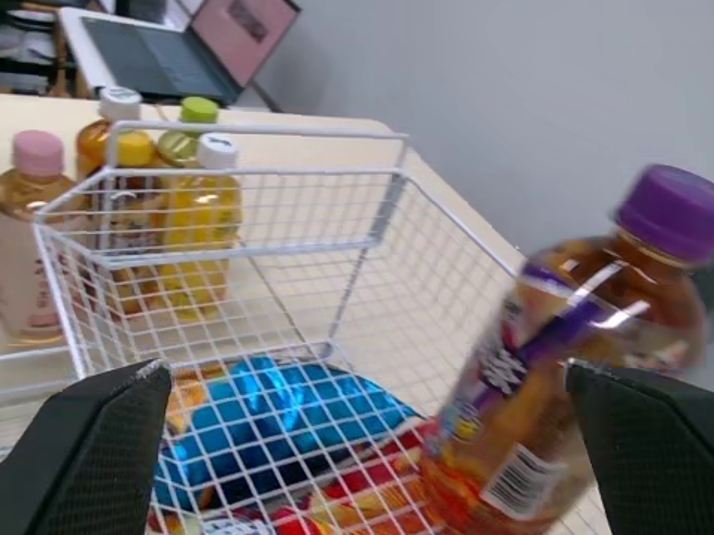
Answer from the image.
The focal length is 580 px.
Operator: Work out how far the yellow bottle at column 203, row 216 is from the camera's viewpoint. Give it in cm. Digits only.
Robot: 43.7
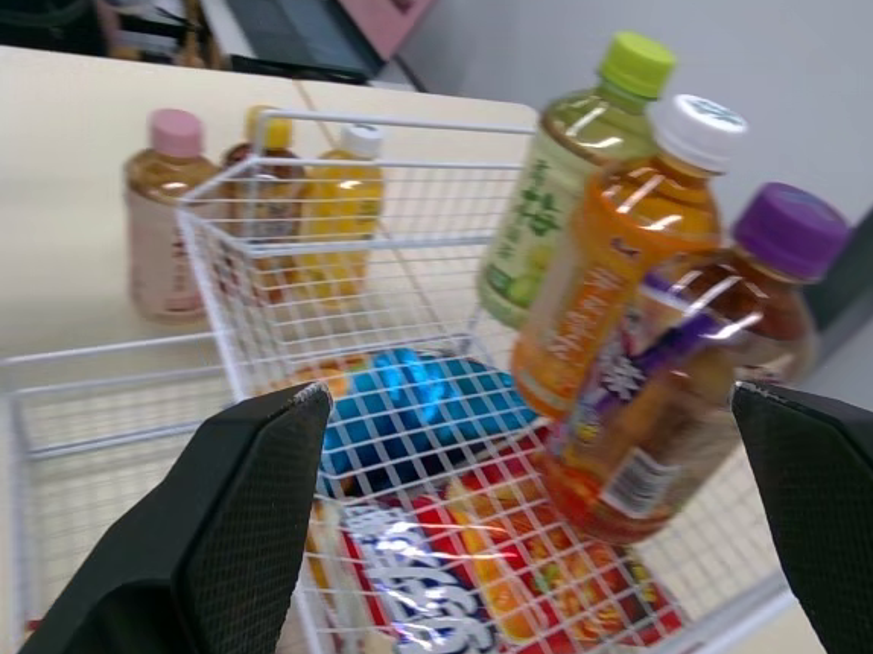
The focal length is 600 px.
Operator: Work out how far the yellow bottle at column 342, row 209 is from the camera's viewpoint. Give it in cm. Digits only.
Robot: 45.0
